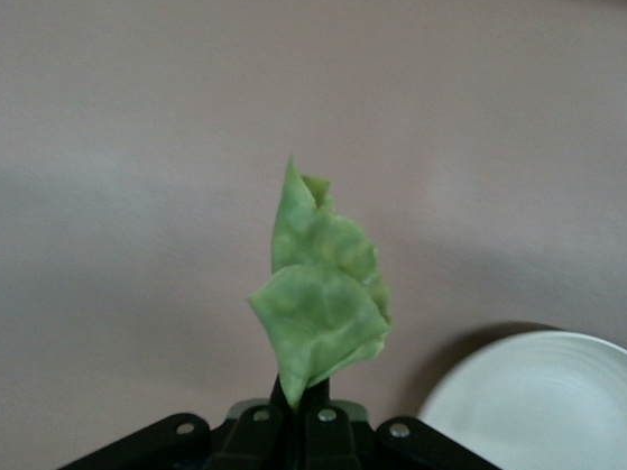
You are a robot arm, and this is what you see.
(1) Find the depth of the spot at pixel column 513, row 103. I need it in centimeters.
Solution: 31.2 cm.
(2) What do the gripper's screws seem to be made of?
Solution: They seem to be made of metal.
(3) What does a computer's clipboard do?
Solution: It temporarily holds copied or cut data so that it can be pasted elsewhere.
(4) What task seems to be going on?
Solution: The gripper seems to be picking up or moving a piece of lettuce.
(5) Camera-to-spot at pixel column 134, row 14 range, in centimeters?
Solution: 32.3 cm.
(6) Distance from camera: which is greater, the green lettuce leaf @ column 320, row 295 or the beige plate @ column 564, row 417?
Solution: The beige plate.
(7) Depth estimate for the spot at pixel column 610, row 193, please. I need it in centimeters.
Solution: 31.0 cm.
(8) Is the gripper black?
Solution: Yes, it's black.
